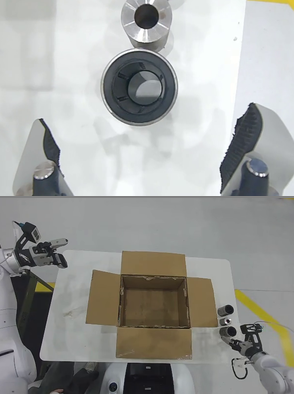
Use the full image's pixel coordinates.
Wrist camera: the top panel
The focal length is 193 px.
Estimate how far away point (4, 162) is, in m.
0.208
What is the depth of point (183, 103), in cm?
19.3
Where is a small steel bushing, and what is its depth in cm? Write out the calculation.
Location: (146, 21)
Endpoints: (121, 14), (170, 24)
Span in pixels = sqrt((170 - 121)^2 + (24 - 14)^2) = 50 px
Physical span: about 3.7 cm
Depth = focal length * physical span / span in pixels = 193 * 3.7 / 50 = 14.3 cm
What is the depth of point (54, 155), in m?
0.094
